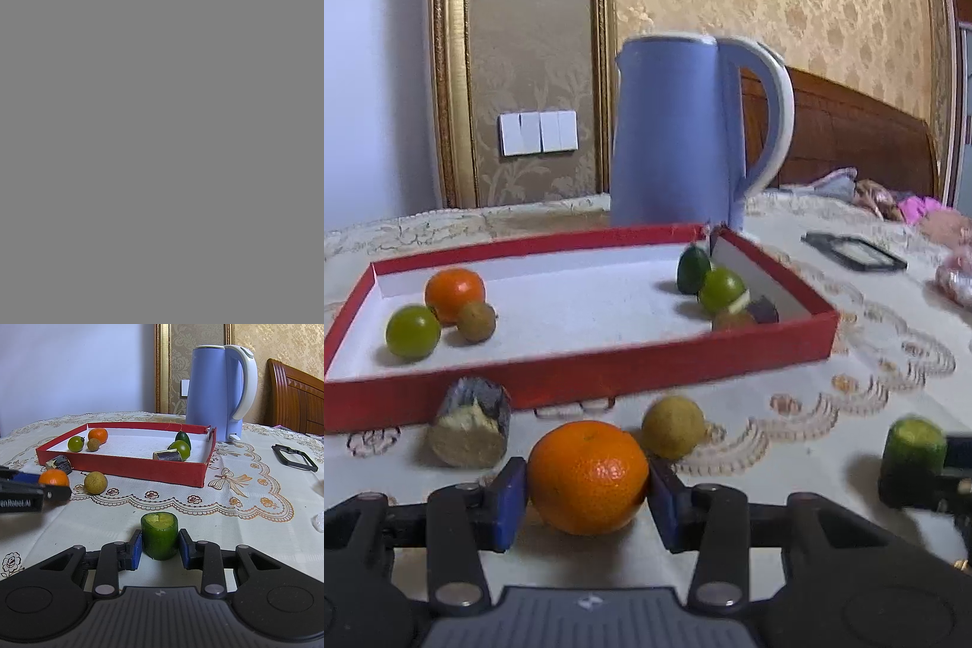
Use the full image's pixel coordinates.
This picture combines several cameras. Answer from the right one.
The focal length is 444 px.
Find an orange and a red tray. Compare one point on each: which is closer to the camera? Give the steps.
Orange: pixel (588, 477), depth ≈ 13.5 cm
Red tray: pixel (573, 373), depth ≈ 22.3 cm
Comparison: 13.5 < 22.3
Closer: orange
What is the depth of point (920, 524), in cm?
15.1
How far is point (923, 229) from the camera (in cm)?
109.4
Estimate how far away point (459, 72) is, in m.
0.710
